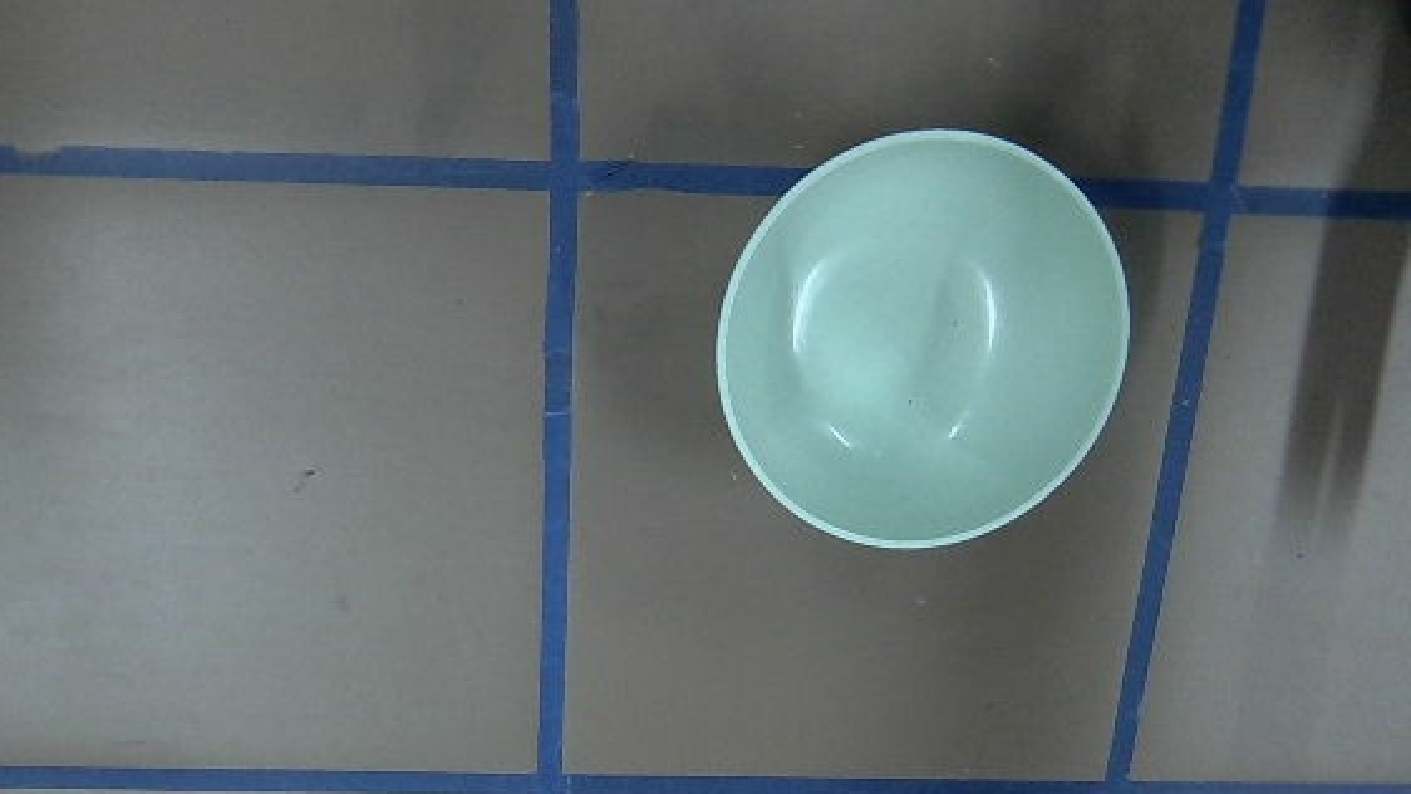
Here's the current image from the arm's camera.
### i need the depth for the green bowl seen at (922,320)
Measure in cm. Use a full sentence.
The camera is separated from the green bowl seen at (922,320) by 43.0 cm.

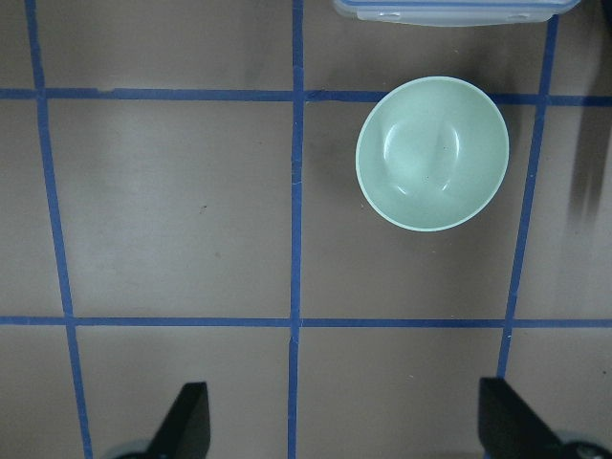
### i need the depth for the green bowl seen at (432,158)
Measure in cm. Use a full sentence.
The camera is separated from the green bowl seen at (432,158) by 44.3 cm.

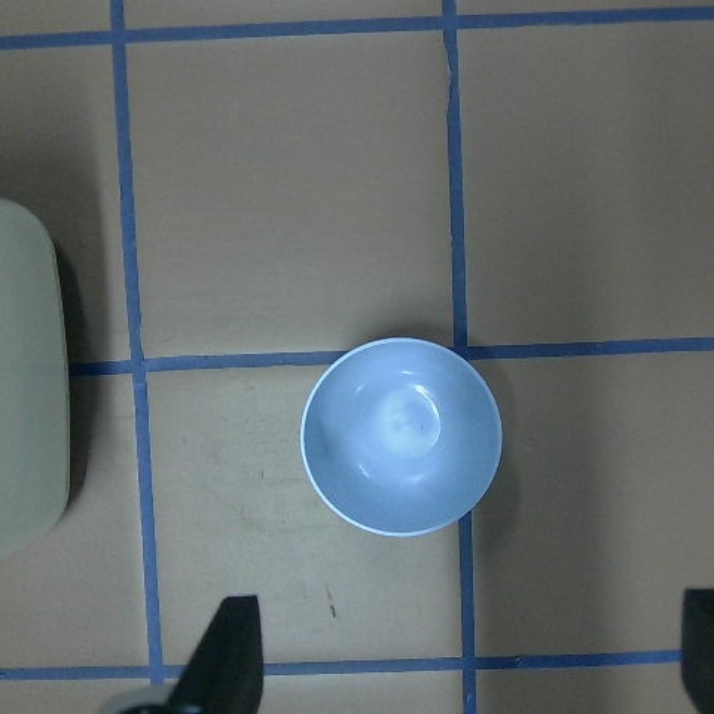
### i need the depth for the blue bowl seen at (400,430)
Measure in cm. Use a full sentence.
The camera is separated from the blue bowl seen at (400,430) by 51.8 cm.

